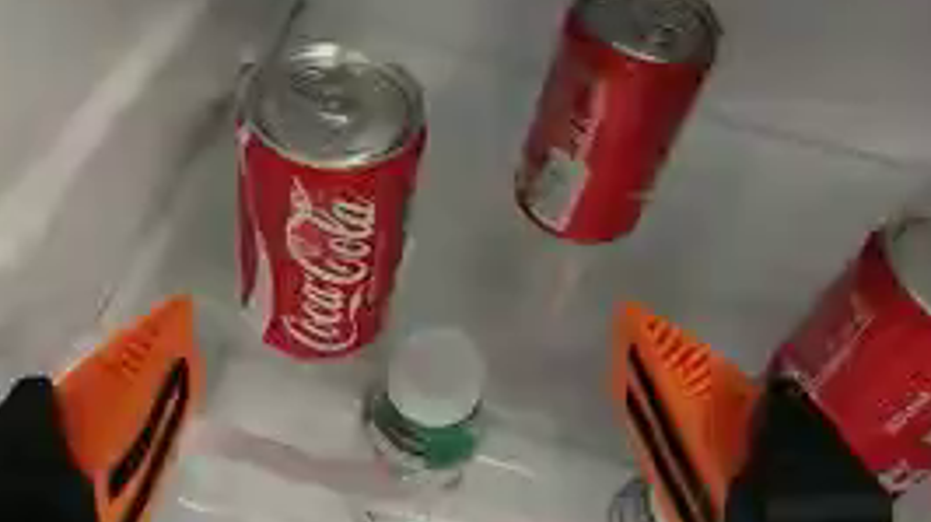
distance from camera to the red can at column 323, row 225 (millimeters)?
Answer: 250 millimeters.
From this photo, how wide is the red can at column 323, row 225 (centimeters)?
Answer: 5.3 centimeters.
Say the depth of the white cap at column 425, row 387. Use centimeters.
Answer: 34.5 centimeters.
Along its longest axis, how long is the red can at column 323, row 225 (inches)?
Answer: 4.4 inches.
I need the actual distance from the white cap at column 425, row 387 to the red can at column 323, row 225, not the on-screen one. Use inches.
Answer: 4.8 inches.
